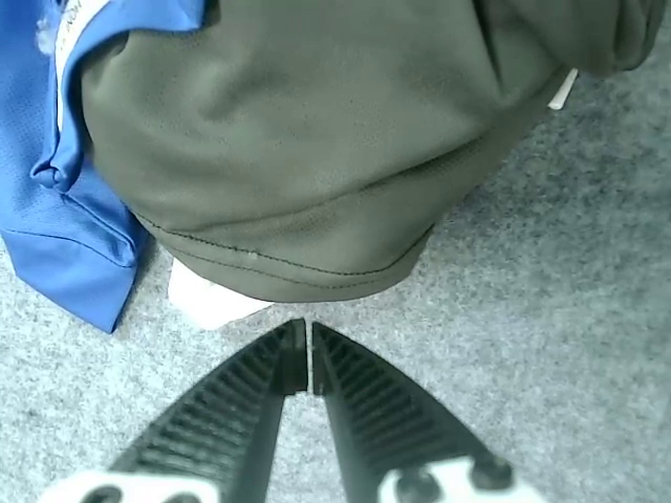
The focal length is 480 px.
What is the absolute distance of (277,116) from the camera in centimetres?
14.1

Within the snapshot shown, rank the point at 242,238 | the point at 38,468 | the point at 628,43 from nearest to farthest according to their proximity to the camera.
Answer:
the point at 628,43
the point at 242,238
the point at 38,468

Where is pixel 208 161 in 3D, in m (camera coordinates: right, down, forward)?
(-0.037, -0.027, 0.150)

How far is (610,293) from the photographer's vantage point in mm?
169

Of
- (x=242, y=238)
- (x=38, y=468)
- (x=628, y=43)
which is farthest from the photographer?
(x=38, y=468)

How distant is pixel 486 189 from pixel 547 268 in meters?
0.036

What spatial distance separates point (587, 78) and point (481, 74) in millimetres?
60

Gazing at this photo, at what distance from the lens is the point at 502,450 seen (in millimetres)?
184

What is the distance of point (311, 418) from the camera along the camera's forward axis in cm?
20.0

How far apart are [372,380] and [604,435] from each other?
123 mm

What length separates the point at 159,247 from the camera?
20.9 cm

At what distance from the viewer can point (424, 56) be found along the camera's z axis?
12.7 cm

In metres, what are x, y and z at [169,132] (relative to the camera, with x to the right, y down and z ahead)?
(-0.048, -0.035, 0.148)

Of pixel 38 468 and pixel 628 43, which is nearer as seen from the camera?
pixel 628 43

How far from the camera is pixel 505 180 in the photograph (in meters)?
0.171

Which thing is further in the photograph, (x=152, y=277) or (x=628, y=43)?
(x=152, y=277)

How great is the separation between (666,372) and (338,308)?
0.390 ft

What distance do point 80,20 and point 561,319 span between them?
0.616ft

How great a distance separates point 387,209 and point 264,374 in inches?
2.82

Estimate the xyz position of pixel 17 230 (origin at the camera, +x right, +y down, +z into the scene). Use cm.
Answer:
(-12.6, -0.7, 19.6)

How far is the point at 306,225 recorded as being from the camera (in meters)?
0.161

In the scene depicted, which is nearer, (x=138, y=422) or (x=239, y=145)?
(x=239, y=145)

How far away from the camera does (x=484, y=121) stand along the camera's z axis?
0.134 metres
